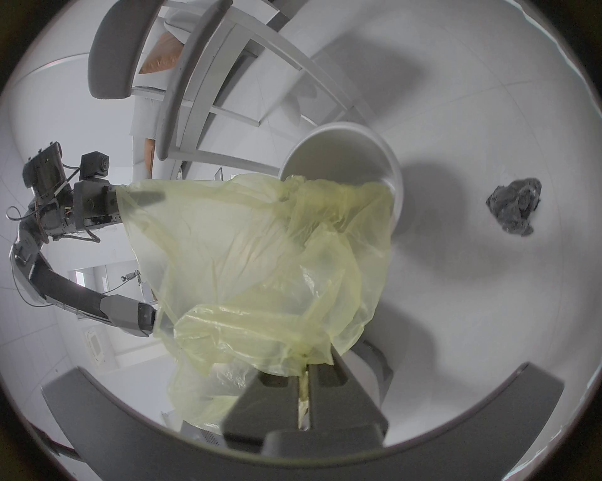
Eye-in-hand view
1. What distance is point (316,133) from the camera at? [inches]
9.3 in
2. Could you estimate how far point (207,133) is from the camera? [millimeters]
1166 mm
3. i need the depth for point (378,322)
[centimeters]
43.2 cm
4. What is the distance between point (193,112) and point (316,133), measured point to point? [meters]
0.271 m
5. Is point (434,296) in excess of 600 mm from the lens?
no
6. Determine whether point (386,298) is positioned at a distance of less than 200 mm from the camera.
no
